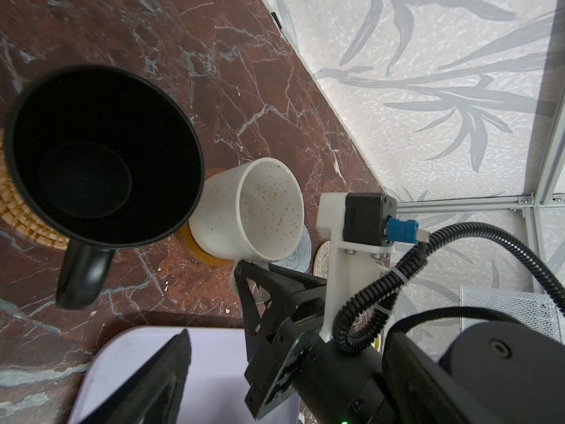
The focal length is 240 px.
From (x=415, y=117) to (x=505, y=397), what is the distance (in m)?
0.59

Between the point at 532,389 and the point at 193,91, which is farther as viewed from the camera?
the point at 193,91

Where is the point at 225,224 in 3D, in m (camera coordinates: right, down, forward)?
(-0.048, 0.010, 0.205)

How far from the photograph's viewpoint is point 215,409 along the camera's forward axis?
28.2 cm

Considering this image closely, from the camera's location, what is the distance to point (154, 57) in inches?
9.70

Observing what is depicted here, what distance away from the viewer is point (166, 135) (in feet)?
0.56

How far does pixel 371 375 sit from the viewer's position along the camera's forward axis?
13.8 centimetres

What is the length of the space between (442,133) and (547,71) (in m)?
0.19

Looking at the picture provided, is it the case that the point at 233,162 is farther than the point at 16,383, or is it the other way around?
the point at 233,162

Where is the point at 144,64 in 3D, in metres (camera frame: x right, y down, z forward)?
(-0.136, -0.136, 0.239)

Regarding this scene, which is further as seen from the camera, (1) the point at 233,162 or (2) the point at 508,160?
(2) the point at 508,160

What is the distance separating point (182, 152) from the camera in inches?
6.66

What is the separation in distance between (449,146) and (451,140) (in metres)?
0.02

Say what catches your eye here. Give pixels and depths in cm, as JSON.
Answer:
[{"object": "glossy amber-brown coaster", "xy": [195, 253], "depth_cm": 26.1}, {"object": "black mug", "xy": [98, 154], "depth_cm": 19.9}, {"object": "flat pale lavender tray", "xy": [215, 352], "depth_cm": 28.5}]

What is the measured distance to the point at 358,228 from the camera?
0.15 meters

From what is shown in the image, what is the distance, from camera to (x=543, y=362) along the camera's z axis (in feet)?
0.26

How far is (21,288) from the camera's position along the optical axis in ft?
0.57

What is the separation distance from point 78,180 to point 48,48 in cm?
9.7
